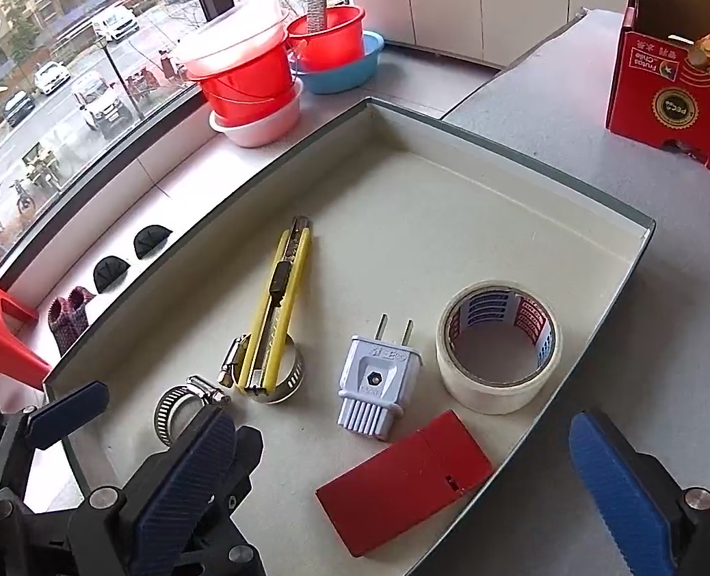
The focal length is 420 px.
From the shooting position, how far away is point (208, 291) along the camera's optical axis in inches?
9.61

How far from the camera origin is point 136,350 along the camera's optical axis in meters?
0.233

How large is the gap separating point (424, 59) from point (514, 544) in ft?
5.163

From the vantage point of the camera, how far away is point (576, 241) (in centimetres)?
20.9

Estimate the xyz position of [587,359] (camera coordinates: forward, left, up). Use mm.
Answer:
(175, -108, -34)

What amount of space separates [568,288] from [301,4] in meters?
1.633

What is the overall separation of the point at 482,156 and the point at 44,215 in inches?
56.37

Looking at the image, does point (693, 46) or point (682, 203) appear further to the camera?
point (693, 46)

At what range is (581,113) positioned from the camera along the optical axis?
27.5 cm

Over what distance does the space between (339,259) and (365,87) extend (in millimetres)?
1291

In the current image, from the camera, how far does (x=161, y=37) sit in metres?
1.154

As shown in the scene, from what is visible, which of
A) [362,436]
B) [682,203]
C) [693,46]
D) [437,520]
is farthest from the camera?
[693,46]

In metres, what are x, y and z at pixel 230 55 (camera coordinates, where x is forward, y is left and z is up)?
(0.996, 0.355, 0.630)

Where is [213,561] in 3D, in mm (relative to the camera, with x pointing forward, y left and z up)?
(96, 42, -76)

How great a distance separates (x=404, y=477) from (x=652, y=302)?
154mm

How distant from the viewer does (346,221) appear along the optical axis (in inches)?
9.90

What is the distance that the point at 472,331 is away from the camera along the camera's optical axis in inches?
7.57

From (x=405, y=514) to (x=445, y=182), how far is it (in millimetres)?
193

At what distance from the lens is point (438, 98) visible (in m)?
1.212

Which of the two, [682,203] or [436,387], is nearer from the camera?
[436,387]

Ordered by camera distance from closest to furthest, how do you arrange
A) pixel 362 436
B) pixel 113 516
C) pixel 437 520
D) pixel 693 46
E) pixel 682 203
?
pixel 113 516 → pixel 437 520 → pixel 362 436 → pixel 682 203 → pixel 693 46

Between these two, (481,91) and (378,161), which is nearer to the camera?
(378,161)

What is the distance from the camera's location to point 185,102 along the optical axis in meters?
1.247
